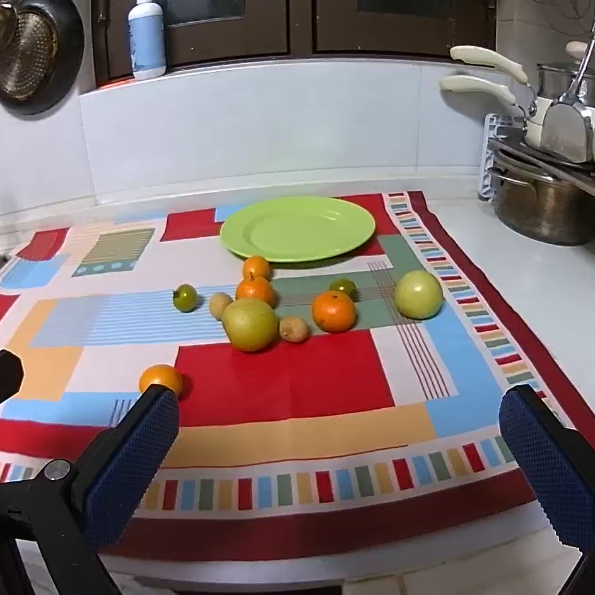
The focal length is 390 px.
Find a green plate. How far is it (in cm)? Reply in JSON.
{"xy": [301, 228], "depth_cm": 57.0}
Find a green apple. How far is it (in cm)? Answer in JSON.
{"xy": [416, 293], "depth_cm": 37.2}
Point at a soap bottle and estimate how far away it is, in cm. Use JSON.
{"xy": [146, 34], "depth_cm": 48.6}
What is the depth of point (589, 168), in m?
0.446
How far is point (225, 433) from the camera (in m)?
0.267
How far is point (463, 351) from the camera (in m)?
0.345
